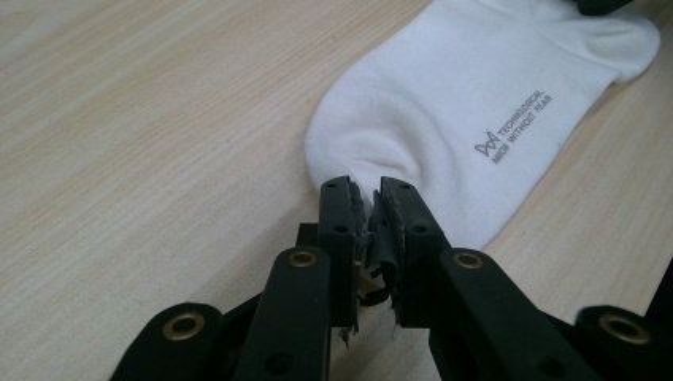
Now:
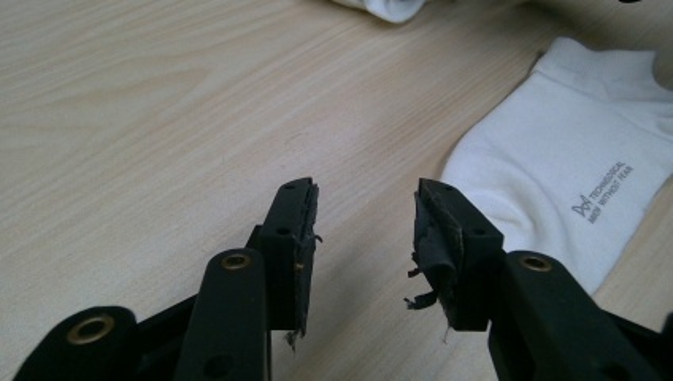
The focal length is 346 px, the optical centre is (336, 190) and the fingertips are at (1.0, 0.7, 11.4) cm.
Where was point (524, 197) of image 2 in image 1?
[413, 137]
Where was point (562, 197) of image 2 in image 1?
[464, 135]
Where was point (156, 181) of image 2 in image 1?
out of view
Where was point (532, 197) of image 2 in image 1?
[422, 136]
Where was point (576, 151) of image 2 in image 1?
[488, 81]
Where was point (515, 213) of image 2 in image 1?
[399, 156]
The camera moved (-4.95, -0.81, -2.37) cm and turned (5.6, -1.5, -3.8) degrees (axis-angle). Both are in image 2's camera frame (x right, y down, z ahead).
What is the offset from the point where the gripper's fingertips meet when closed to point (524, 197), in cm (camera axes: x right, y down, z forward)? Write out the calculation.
In image 1: (413, 137)
Lens distortion: small
Without the rotation = (413, 137) rotated by (-5.6, 1.5, 3.8) degrees = (424, 176)
Parallax in x = 424 - 524 = -100 px
Pixels from centre = 424 - 336 = 88 px
Depth = (focal length × move right - pixels from centre × move ahead) / parallax = (346 × (-4.95) - 88 × (-2.37)) / (-100) = (-1712.7 - (-208.56)) / (-100) = -1504.14 / (-100) = 15.0 cm
Right of the camera = (x - centre x) × depth / focal length = (524 - 336) × 15.0 / 346 = 8.2 cm
Down from the camera = (y - centre y) × depth / focal length = (197 - 190) × 15.0 / 346 = 0.3 cm
Offset = (right, down, depth) - fingertips = (8.2, 0.3, 15.0) - (1.0, 0.7, 11.4) = (7.2, -0.4, 3.6) cm
Between the fingers? no
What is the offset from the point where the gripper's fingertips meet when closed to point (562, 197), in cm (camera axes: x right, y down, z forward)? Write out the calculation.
In image 1: (464, 135)
Lens distortion: small
Without the rotation = (464, 135) rotated by (-5.6, 1.5, 3.8) degrees = (475, 178)
Parallax in x = 475 - 562 = -87 px
Pixels from centre = 475 - 336 = 139 px
Depth = (focal length × move right - pixels from centre × move ahead) / parallax = (346 × (-4.95) - 139 × (-2.37)) / (-87) = (-1712.7 - (-329.43)) / (-87) = -1383.27 / (-87) = 15.9 cm
Right of the camera = (x - centre x) × depth / focal length = (562 - 336) × 15.9 / 346 = 10.4 cm
Down from the camera = (y - centre y) × depth / focal length = (197 - 190) × 15.9 / 346 = 0.3 cm
Offset = (right, down, depth) - fingertips = (10.4, 0.3, 15.9) - (1.0, 0.7, 11.4) = (9.4, -0.4, 4.5) cm
Between the fingers? no
